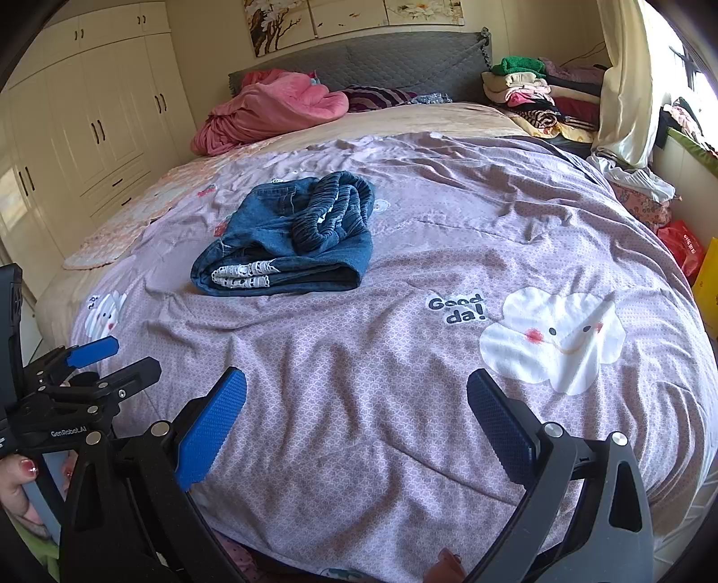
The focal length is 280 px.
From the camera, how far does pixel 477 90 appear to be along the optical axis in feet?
4.695

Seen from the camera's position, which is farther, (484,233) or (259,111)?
(259,111)

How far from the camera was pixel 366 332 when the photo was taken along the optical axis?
0.205 metres

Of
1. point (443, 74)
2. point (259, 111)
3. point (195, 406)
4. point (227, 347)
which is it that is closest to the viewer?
point (195, 406)

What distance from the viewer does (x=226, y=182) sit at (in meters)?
0.621

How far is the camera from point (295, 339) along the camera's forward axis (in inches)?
8.44

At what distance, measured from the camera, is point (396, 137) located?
2.120 feet

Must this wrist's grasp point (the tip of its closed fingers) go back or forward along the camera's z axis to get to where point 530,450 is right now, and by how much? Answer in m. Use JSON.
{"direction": "back", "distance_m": 0.073}

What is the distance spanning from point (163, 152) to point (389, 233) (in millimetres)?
2870

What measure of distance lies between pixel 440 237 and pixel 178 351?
11.57 inches

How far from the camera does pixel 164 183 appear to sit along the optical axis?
3.590ft

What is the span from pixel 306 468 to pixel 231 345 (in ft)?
0.413

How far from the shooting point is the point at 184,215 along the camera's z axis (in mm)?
474

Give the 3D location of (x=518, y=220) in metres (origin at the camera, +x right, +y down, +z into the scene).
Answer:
(0.194, -0.089, 0.281)

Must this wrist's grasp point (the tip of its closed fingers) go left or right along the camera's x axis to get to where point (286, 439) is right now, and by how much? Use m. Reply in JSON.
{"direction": "left", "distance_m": 0.048}

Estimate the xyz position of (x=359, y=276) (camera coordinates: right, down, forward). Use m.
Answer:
(0.002, -0.016, 0.226)

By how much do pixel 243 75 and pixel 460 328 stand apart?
8.656 feet

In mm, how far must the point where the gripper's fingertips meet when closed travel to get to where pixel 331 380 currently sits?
61

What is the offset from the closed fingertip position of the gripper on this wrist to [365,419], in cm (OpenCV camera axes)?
(0.5, 4.2, 3.3)

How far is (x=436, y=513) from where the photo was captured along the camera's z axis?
0.117 m

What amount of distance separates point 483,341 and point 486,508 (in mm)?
115

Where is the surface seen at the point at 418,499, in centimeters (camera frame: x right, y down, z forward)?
(3.6, 11.9, 12.4)

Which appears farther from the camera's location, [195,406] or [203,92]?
[203,92]

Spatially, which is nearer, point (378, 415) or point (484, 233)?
point (378, 415)

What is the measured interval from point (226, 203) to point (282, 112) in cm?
97.9

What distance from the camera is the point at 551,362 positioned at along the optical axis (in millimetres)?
156

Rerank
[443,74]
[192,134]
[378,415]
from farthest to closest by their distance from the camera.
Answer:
[192,134] > [443,74] > [378,415]
